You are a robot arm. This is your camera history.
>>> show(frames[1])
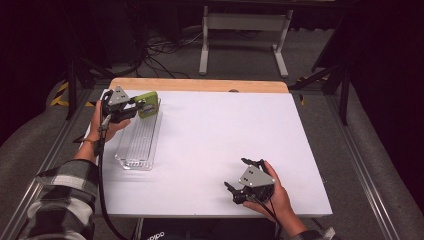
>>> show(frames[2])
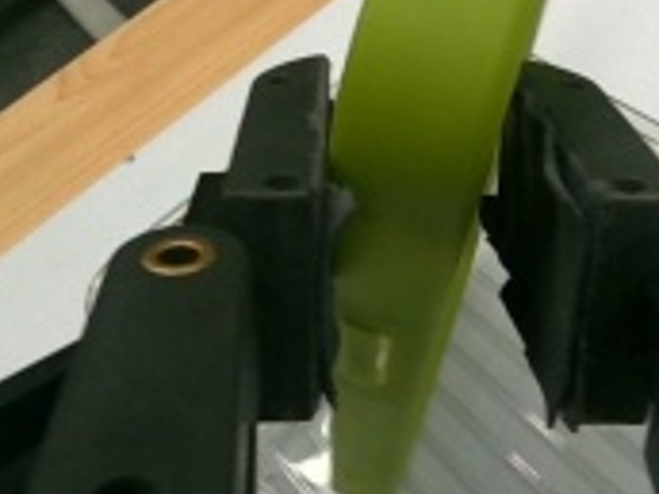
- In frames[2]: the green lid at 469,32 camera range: 86 millimeters
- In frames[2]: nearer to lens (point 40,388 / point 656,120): Point 40,388
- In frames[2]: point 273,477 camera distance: 208 millimeters
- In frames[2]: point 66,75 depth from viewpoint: 368 millimeters
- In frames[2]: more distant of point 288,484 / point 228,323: Point 288,484
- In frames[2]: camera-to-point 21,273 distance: 278 millimeters
